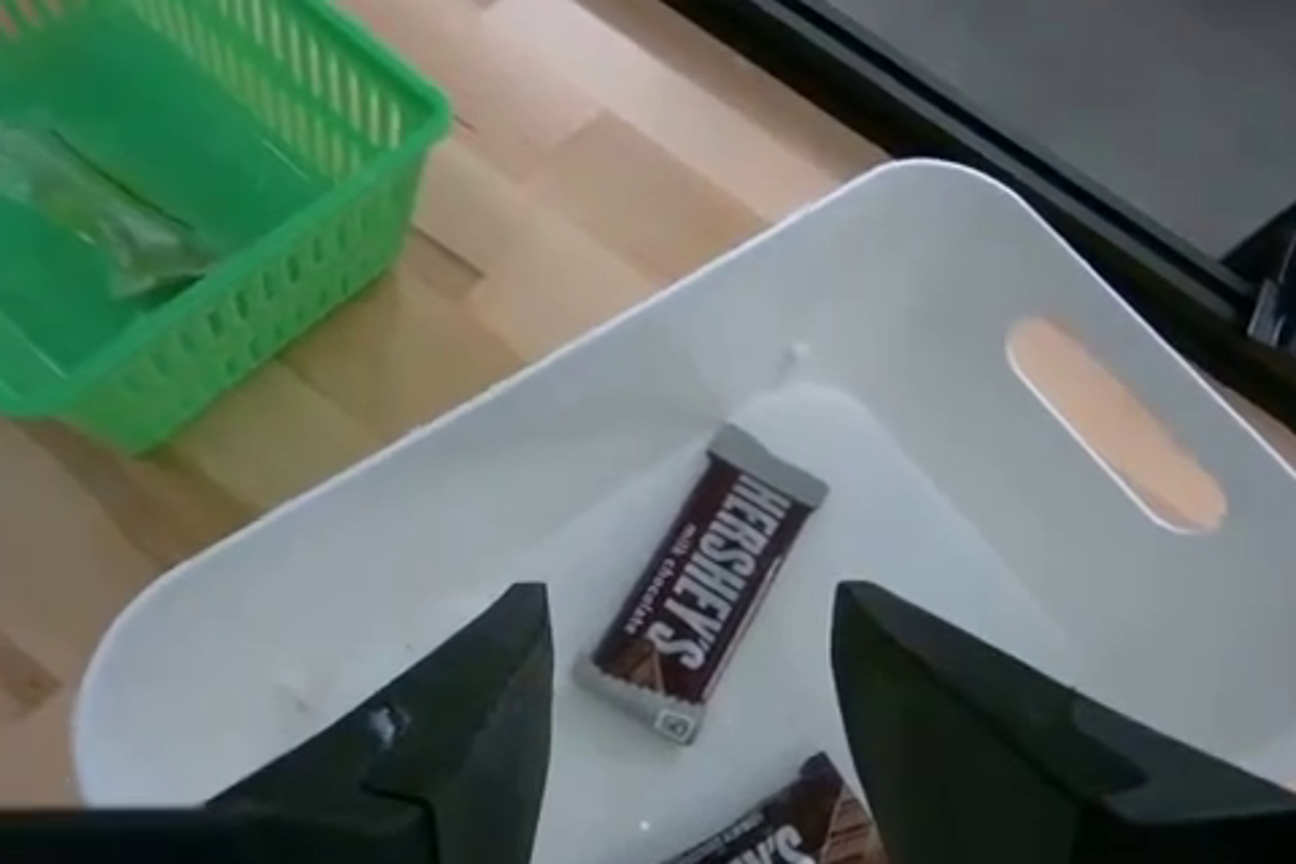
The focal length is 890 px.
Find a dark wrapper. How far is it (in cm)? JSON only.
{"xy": [657, 660], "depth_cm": 20.2}
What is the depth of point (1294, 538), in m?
0.17
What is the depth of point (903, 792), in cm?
8.7
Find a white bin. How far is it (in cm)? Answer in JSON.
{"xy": [1235, 630], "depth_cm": 18.0}
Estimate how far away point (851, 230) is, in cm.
18.5
